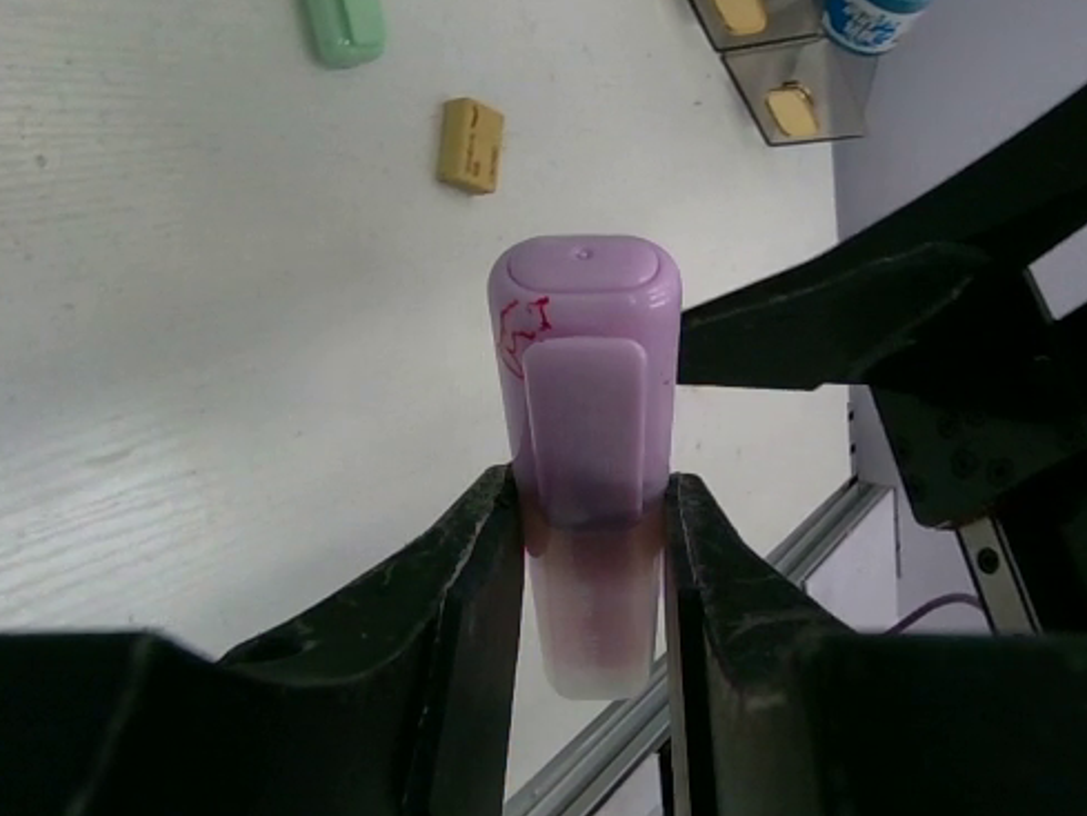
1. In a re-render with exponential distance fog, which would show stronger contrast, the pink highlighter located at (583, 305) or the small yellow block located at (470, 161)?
the pink highlighter
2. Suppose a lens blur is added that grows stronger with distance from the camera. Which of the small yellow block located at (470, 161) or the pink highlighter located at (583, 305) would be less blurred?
the pink highlighter
